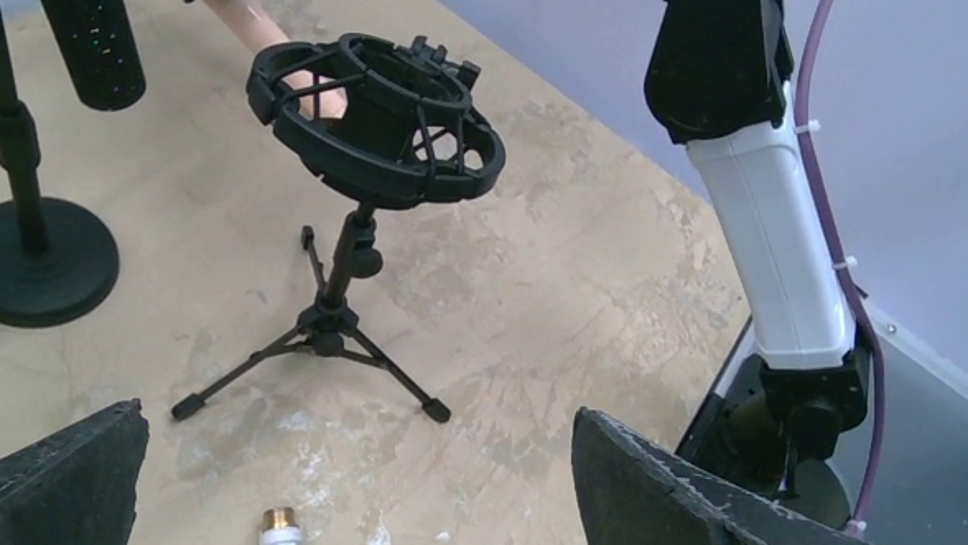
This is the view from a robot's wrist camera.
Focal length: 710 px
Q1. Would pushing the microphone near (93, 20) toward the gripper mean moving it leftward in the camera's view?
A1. No.

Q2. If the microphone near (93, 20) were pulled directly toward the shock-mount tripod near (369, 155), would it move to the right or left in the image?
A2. Right.

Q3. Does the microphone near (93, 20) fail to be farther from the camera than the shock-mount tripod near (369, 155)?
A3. No.

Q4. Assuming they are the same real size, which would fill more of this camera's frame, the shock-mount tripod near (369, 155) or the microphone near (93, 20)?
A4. The shock-mount tripod.

